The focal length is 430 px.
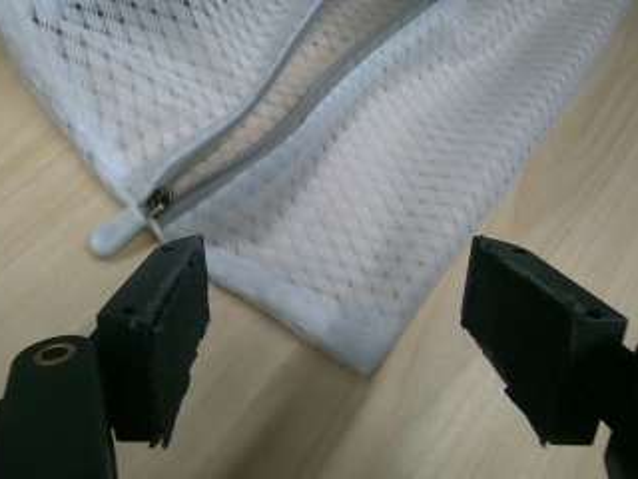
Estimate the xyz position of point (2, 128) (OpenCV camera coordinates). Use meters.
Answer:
(-0.110, -0.038, 0.144)

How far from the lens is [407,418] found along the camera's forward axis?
0.13m

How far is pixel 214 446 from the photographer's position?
0.383 ft

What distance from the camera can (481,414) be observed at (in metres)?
0.13

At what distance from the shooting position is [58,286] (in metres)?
0.13

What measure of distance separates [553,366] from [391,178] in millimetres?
99

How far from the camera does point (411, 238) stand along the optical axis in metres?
0.15

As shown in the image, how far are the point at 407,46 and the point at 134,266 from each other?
14.4cm

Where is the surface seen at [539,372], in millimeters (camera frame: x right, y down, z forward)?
(37, 22, 74)

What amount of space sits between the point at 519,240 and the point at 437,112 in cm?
5.9

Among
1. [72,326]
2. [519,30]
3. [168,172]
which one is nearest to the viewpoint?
[72,326]

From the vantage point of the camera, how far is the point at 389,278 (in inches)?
5.68

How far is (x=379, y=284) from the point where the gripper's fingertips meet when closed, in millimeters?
34

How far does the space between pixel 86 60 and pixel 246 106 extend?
0.197 ft

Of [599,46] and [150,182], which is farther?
[599,46]

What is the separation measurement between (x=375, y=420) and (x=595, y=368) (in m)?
0.07

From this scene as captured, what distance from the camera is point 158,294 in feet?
0.21

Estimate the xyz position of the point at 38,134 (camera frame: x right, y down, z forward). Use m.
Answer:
(-0.098, -0.036, 0.146)

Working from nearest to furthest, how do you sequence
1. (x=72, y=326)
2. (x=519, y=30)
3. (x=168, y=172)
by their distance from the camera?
(x=72, y=326) < (x=168, y=172) < (x=519, y=30)

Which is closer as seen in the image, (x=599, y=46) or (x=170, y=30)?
(x=170, y=30)

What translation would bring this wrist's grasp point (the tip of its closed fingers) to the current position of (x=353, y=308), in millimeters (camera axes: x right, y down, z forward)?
(7, 14, 23)

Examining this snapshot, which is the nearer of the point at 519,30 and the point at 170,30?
the point at 170,30

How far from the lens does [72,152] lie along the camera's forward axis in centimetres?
14.5

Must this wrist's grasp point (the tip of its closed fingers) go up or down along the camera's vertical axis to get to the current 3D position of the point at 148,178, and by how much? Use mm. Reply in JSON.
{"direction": "up", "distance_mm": 28}

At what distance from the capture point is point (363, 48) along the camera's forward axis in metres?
0.18

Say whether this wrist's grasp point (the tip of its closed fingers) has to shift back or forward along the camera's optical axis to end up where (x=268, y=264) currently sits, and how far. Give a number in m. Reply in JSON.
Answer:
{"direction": "forward", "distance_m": 0.025}

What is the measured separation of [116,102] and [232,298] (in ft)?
0.27
